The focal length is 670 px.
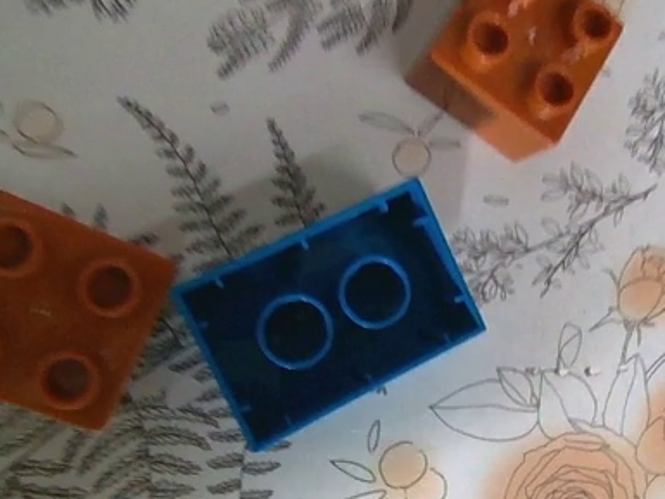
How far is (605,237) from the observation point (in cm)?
15.3

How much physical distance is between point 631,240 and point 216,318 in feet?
0.324

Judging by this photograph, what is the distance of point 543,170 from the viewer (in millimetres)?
152

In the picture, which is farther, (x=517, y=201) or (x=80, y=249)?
(x=517, y=201)

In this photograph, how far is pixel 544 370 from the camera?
0.489ft

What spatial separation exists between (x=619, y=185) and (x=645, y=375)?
1.82 inches

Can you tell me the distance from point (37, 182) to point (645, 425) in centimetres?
14.3

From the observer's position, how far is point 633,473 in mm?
151

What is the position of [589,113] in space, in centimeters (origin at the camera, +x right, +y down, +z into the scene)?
(6.1, -3.2, 15.5)

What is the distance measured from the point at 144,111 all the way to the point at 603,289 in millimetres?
108

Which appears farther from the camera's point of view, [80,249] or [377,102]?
[377,102]

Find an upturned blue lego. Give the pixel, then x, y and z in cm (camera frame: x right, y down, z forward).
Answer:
(330, 313), at (0.0, 1.2, 12.6)

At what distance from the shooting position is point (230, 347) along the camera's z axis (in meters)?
0.121

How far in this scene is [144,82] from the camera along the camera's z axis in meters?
0.140

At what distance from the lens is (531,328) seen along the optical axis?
14.9cm

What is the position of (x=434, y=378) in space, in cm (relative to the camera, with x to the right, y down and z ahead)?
(2.2, 2.8, 14.5)

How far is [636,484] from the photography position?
151mm
